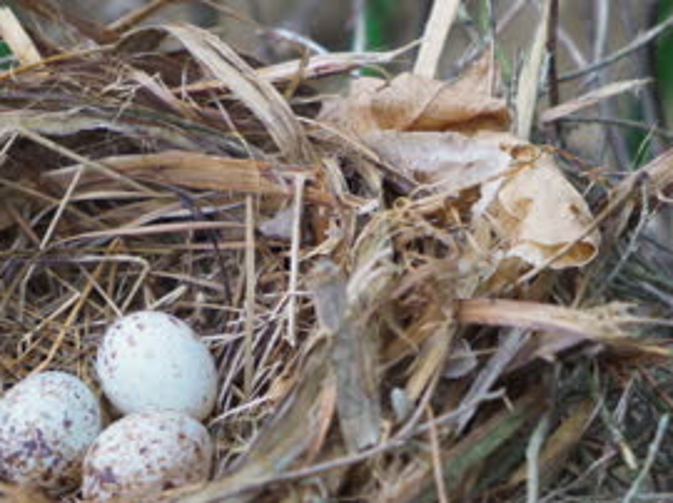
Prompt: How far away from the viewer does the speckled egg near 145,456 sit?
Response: 39.2 cm

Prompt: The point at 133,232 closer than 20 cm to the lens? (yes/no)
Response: no

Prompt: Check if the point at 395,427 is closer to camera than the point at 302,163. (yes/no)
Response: yes

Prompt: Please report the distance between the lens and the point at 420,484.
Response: 34.7 cm

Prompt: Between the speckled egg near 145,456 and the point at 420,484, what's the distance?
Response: 6.9 cm

